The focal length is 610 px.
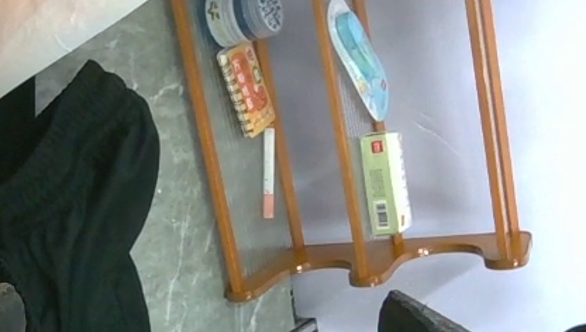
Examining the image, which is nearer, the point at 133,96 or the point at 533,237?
the point at 133,96

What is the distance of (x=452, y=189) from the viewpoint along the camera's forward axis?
80.0cm

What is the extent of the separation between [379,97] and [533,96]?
179 mm

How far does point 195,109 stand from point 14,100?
0.233 meters

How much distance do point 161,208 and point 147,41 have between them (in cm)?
17.2

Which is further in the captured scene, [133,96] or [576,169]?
[576,169]

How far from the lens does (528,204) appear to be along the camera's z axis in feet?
2.512

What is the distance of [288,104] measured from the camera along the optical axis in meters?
0.849

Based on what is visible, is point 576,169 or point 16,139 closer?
point 16,139

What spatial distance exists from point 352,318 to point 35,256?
1.852 feet

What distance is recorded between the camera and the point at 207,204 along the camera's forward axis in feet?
2.232

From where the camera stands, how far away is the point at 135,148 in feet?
1.393

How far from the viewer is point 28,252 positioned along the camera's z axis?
0.394 metres

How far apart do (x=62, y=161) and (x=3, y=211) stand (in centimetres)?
5.1

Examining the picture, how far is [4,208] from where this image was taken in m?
0.373

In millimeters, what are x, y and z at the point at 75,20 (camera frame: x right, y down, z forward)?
(-75, -50, 207)

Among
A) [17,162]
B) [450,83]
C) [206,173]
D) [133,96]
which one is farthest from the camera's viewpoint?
[450,83]

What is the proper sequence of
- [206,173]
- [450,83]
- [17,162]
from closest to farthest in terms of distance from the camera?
1. [17,162]
2. [206,173]
3. [450,83]

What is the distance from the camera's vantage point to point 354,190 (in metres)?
0.652

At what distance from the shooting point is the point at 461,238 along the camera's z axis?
718mm

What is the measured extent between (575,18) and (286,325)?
507mm

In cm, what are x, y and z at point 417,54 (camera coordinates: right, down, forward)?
(15.4, -14.0, 80.8)

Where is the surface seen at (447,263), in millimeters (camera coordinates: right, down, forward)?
(198, 129, 808)
